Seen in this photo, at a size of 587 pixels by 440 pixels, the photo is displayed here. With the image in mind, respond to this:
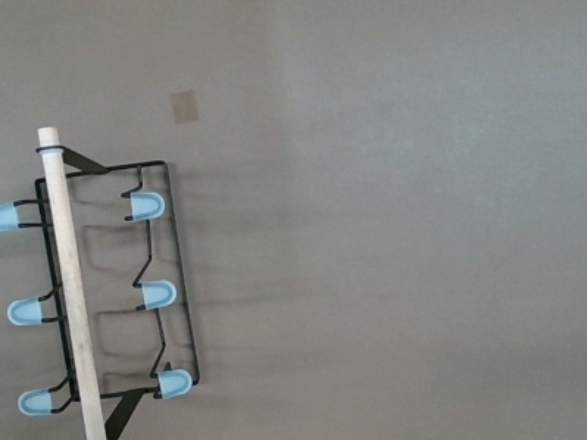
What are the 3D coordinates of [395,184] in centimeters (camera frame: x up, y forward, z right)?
(3.4, 58.9, 10.0)

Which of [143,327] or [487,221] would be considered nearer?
[143,327]

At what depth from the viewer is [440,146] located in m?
0.595

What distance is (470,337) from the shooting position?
59.7cm

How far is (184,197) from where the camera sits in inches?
22.24

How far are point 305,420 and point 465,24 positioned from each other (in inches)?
16.76

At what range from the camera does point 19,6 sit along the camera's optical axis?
54.8 cm

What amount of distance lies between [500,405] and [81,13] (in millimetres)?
578

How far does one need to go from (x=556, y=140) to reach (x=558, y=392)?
258 millimetres

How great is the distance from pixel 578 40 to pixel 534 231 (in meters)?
0.191

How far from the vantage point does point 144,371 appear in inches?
22.00

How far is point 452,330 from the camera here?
59.5 cm

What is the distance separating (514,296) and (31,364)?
0.499 meters

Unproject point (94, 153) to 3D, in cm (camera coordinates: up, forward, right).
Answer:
(6.5, 55.5, -19.6)

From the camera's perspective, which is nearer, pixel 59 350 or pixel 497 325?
pixel 59 350

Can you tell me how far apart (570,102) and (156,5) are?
1.374 feet

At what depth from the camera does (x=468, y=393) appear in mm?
597

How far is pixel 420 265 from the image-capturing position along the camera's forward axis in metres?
0.592

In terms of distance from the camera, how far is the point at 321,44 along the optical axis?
0.581 meters

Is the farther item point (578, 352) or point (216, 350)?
point (578, 352)

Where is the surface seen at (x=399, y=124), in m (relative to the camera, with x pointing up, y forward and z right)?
(0.093, 0.590, 0.103)
